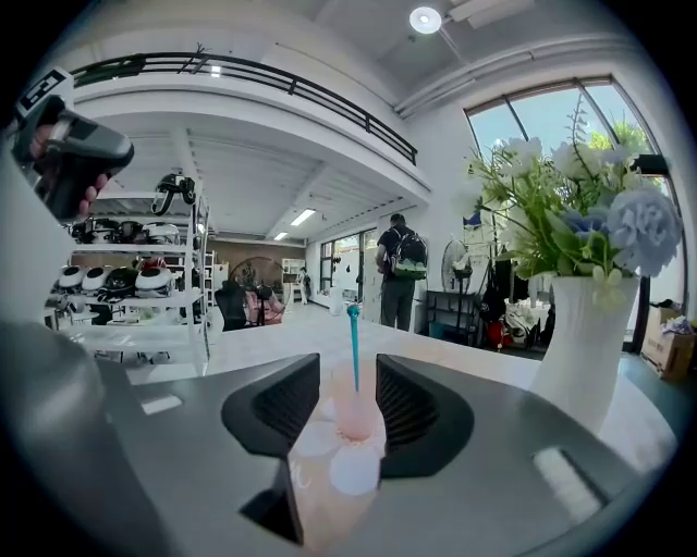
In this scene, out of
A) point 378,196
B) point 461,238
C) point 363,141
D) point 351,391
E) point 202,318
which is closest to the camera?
point 351,391

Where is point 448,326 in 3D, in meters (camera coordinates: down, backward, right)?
(0.751, -2.140, 1.427)

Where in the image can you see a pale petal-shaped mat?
[354, 470]

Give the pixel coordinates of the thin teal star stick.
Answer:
(354,348)

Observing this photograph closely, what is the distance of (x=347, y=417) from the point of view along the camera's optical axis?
216mm

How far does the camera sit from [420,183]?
2.535 meters

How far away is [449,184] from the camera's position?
95.66 inches

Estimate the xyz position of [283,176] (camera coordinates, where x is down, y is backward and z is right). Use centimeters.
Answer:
(-165.7, -237.8, -112.0)

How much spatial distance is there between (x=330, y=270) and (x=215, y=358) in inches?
210.41

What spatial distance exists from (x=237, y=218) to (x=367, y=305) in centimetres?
421.1

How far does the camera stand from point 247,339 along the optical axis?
0.502 m

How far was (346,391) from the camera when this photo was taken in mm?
288

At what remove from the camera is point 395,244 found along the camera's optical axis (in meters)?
1.579

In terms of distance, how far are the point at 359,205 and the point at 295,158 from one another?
1.939 metres

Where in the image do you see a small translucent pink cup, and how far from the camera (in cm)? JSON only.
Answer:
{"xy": [354, 411], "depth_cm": 22.9}

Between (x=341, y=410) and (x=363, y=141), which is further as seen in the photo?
(x=363, y=141)

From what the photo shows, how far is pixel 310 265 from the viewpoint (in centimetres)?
591.1

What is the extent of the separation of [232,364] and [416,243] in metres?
1.537

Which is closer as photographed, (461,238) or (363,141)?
(363,141)

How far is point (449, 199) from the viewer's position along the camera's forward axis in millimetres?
2452
